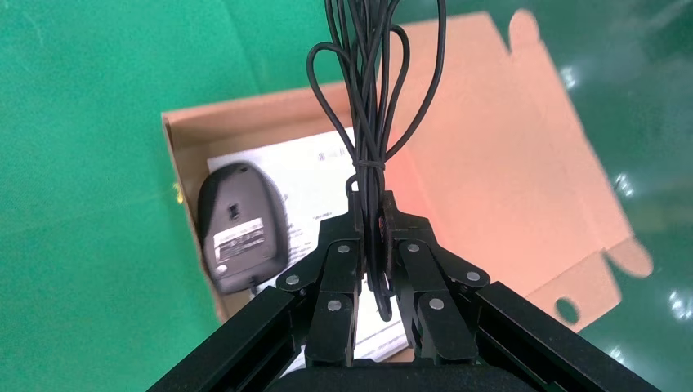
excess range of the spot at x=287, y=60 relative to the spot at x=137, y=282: 9.3 cm
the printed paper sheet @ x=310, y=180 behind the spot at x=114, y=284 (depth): 6.8 cm
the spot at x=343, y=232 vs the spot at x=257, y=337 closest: The spot at x=257, y=337
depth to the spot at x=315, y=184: 30.5 cm
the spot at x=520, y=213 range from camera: 38.2 cm
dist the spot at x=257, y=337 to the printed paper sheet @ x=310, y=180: 22.8 cm
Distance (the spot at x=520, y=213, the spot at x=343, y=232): 31.6 cm
